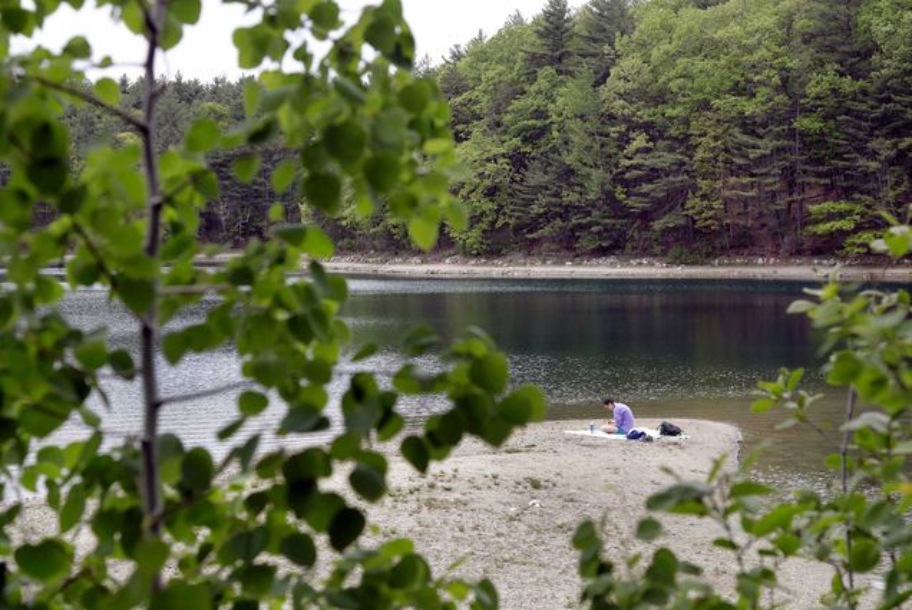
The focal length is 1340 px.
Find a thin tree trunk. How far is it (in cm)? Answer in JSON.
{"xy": [846, 478], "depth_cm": 238.0}
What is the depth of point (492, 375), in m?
2.184
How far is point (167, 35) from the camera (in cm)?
221.0
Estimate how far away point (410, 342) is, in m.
2.204
